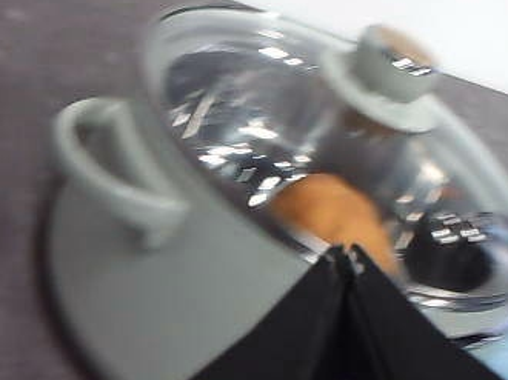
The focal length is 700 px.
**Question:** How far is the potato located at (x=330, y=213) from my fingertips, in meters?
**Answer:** 0.232 meters from the fingertips.

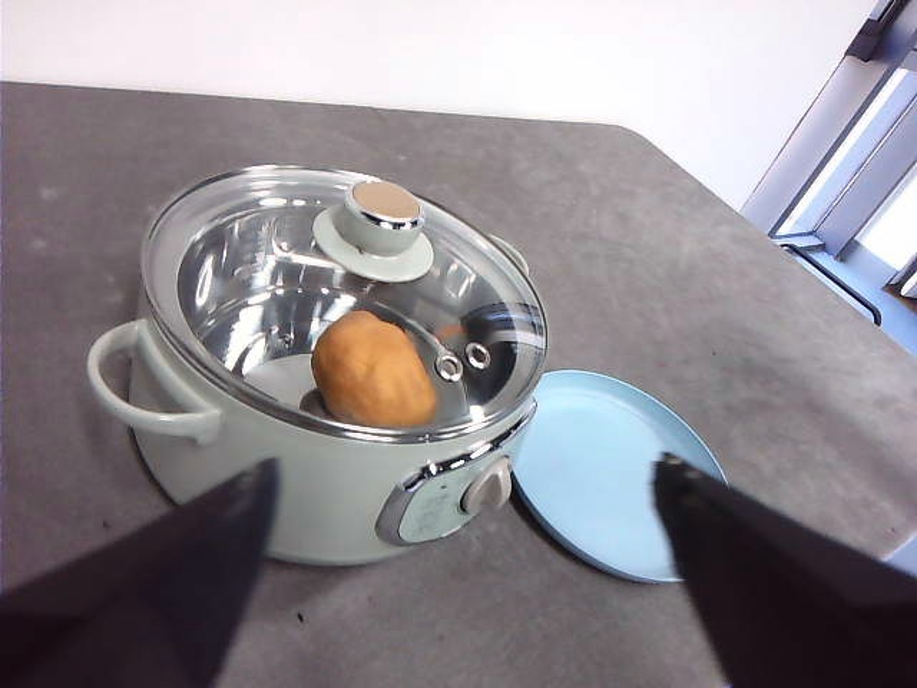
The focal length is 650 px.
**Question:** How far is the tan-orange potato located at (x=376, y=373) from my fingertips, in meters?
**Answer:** 0.260 meters from the fingertips.

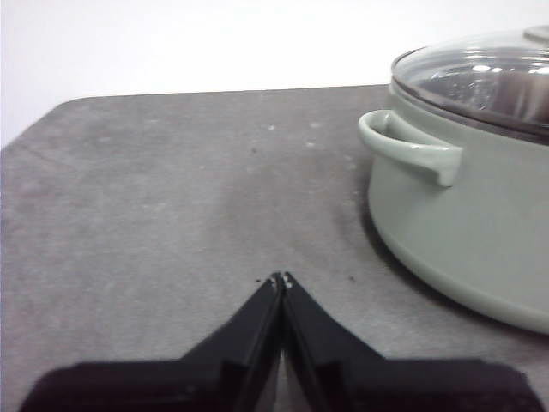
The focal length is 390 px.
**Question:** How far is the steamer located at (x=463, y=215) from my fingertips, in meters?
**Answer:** 0.143 meters from the fingertips.

